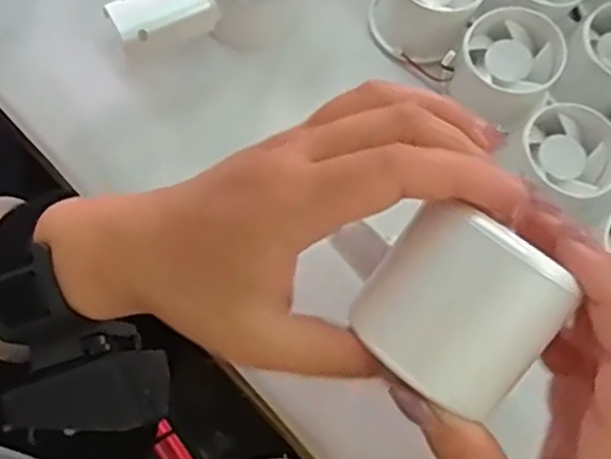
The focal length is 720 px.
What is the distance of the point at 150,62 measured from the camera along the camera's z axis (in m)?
0.386

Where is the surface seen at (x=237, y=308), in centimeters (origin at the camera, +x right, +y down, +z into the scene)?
(-2.5, 2.7, 25.9)

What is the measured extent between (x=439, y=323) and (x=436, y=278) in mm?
15

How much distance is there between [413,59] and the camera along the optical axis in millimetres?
427

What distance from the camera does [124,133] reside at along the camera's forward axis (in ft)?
1.301

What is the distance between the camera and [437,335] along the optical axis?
255 mm

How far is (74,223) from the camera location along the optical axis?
0.903ft

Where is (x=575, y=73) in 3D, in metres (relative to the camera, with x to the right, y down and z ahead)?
(0.147, -0.087, 0.412)

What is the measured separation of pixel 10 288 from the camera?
0.275 meters

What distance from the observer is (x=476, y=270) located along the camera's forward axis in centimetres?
25.1

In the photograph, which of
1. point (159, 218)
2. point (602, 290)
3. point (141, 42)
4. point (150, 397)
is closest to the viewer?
point (602, 290)

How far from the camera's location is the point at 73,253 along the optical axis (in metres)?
0.271

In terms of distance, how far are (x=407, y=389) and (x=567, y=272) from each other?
64 mm

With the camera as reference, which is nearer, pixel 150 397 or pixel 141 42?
pixel 150 397

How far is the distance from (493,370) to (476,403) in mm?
13

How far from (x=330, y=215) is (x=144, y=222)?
0.073 meters

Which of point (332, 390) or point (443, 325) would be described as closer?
point (443, 325)

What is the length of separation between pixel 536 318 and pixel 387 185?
0.063 meters

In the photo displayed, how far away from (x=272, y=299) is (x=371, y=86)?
8.4 cm

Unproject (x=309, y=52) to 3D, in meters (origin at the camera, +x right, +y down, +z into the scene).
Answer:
(0.002, -0.106, 0.427)

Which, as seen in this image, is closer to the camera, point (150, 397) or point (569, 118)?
point (150, 397)

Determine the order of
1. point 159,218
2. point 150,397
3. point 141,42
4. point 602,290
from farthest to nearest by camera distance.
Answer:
point 141,42 > point 150,397 > point 159,218 > point 602,290

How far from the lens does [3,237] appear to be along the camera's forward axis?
284mm
